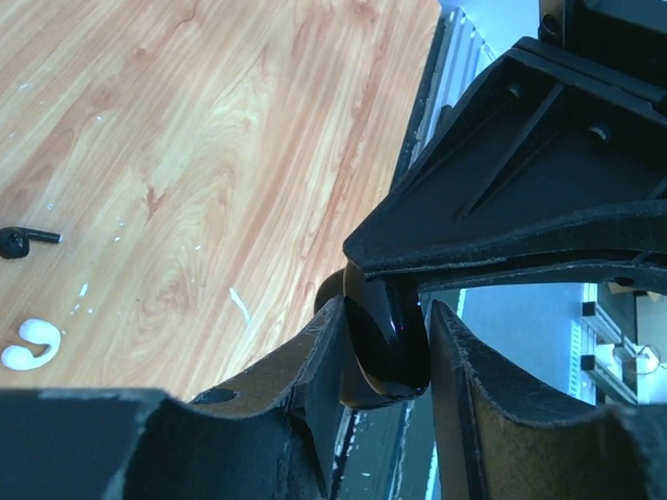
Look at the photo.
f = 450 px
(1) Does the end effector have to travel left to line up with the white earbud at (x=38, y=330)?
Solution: yep
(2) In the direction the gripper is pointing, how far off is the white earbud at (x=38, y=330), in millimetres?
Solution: approximately 41 mm
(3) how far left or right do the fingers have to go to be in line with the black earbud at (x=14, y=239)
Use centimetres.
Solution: left by 21.0 cm
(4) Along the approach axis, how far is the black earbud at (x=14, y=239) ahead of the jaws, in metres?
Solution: approximately 0.082 m
